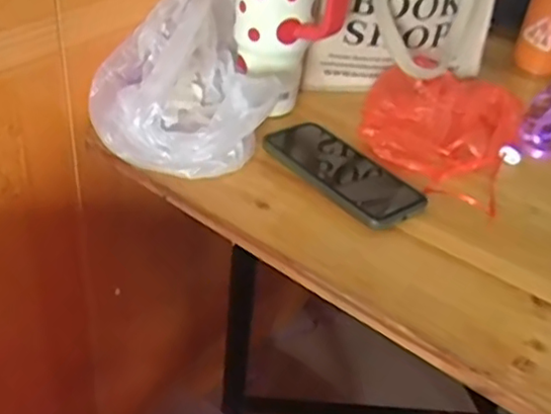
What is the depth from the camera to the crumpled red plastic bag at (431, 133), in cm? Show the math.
Opposite edges: (366, 96), (516, 139)
Actual span parallel to the image plane ≈ 16.6 cm
Span in pixels = √((516 − 366)² + (139 − 96)²) = 156 px
Focal length ≈ 650 px
Distance = focal length × actual span / span in pixels = 650 × 16.6 / 156 = 69.2 cm
